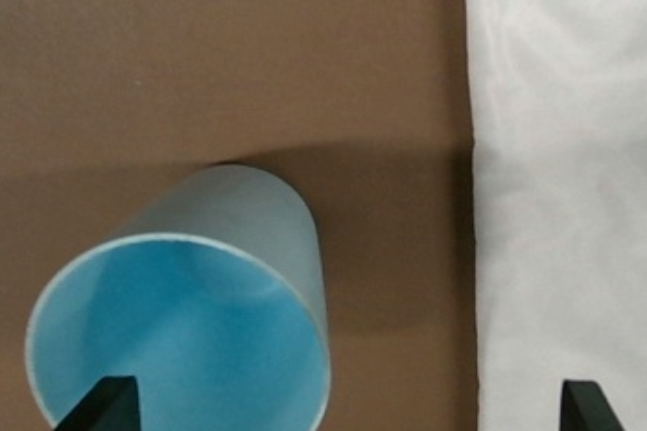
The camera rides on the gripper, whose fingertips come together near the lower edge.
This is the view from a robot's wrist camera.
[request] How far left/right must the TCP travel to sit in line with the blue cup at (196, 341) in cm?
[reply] left by 6 centimeters
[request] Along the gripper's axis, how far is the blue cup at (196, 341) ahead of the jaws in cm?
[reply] 8 centimeters
